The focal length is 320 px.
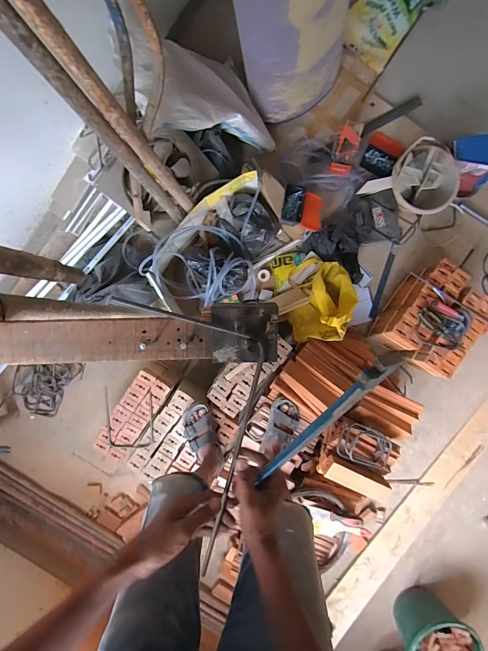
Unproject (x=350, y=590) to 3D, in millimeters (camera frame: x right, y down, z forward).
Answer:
(471, 1171, 1410)

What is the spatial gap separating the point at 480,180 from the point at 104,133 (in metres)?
1.406

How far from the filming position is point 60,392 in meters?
1.370

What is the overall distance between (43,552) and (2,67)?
1.729 m

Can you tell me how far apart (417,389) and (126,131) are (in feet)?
4.739

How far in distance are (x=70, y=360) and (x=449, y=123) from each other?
1.990 meters

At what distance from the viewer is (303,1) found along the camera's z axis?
2.985ft

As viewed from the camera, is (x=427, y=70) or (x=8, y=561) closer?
(x=8, y=561)

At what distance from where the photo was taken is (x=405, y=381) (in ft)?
4.575

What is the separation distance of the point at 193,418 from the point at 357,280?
81.9 cm

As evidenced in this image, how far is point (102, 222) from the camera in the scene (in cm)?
132.1

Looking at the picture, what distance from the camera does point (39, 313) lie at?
0.548 meters

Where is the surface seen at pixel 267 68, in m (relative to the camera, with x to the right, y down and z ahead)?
(0.079, -0.863, 1.073)

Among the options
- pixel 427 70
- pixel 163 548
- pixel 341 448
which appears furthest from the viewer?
pixel 427 70

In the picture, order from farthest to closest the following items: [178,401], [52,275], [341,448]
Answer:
[178,401] > [341,448] > [52,275]

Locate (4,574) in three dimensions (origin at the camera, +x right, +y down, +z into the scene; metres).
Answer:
(-0.940, 0.976, 1.253)

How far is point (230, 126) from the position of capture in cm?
114.3

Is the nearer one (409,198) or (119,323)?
(119,323)

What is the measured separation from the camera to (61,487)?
1400mm

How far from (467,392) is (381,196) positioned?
0.943 m

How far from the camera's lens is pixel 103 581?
0.359m

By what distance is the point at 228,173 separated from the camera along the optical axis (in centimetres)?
126.0
